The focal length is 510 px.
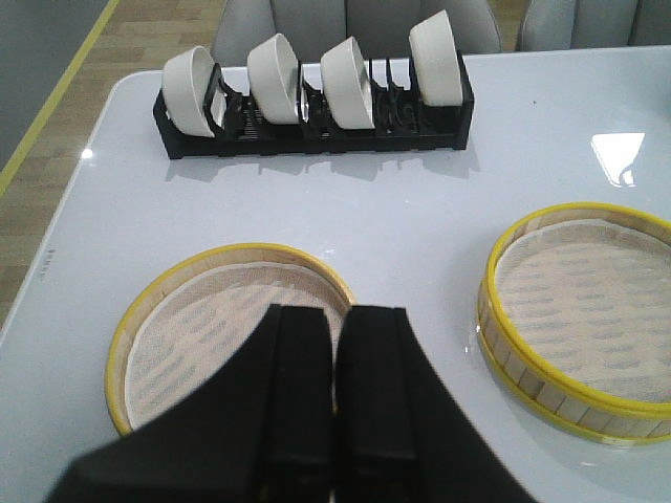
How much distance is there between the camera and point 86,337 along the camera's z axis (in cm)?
52.5

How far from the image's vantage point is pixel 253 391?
0.265 ft

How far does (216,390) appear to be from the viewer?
0.08 m

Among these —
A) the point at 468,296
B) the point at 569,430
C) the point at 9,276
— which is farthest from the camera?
the point at 9,276

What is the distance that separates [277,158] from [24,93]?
1849 mm

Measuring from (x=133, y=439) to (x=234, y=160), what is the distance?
0.64 meters

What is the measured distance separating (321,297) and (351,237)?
0.367 ft

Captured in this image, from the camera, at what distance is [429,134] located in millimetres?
669

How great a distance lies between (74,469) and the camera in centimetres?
6.3

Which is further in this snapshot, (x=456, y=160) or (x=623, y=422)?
(x=456, y=160)

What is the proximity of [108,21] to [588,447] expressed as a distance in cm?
289.5

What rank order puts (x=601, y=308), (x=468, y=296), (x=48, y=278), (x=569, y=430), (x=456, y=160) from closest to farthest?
(x=569, y=430), (x=601, y=308), (x=468, y=296), (x=48, y=278), (x=456, y=160)

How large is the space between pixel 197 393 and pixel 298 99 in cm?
62.3

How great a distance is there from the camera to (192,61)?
644mm

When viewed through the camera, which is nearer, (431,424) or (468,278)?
(431,424)

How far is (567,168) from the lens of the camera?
2.134ft

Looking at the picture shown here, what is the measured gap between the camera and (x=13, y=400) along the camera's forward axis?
0.48 metres

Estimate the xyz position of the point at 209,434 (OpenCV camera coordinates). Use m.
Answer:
(-0.017, 0.028, 0.070)

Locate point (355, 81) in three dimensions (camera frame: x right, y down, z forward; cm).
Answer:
(2.3, -17.5, 61.2)

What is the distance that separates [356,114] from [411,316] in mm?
267

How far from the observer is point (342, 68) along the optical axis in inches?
24.44

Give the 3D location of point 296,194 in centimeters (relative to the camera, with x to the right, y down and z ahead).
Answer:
(-5.1, -4.2, 64.5)
